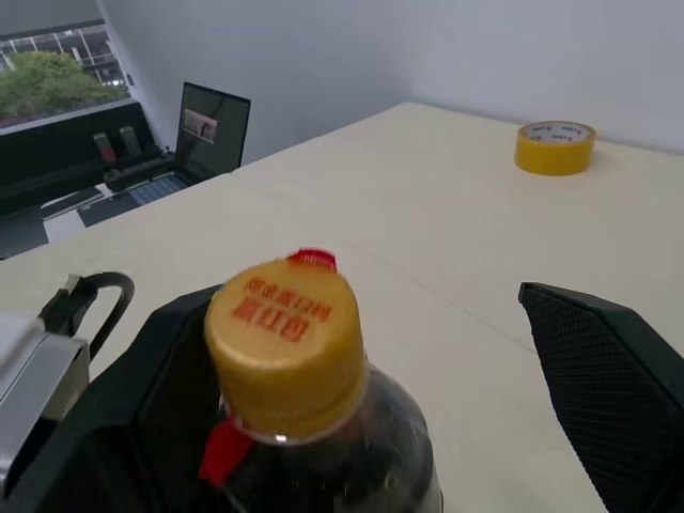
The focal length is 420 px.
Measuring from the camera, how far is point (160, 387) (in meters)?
0.062

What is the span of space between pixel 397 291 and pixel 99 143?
4.820 feet

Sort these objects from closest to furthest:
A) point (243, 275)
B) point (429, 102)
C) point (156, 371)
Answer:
1. point (156, 371)
2. point (243, 275)
3. point (429, 102)

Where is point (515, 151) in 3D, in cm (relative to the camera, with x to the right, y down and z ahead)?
(23.1, -13.4, 53.8)

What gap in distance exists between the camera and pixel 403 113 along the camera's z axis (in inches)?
30.42

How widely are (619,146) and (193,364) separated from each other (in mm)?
643

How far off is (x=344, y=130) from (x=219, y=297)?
720 mm

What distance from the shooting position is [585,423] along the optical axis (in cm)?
7.7

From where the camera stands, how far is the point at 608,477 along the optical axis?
72 millimetres

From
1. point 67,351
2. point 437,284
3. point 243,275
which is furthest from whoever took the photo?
point 437,284

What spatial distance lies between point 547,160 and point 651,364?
0.500m

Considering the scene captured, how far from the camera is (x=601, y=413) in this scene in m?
0.073

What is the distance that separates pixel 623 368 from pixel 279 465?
0.063 meters

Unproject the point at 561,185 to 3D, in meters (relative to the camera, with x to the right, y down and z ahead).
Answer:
(0.265, -0.082, 0.491)

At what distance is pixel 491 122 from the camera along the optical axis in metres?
0.674

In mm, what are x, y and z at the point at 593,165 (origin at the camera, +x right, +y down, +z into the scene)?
(321, -112, 519)

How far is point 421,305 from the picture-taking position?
1.165ft

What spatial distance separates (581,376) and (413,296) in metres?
0.288

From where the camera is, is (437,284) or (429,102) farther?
(429,102)

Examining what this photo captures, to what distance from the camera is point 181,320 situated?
0.070 m

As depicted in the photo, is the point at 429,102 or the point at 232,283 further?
the point at 429,102

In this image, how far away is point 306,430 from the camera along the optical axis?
0.074m

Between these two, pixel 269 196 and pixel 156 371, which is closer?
pixel 156 371
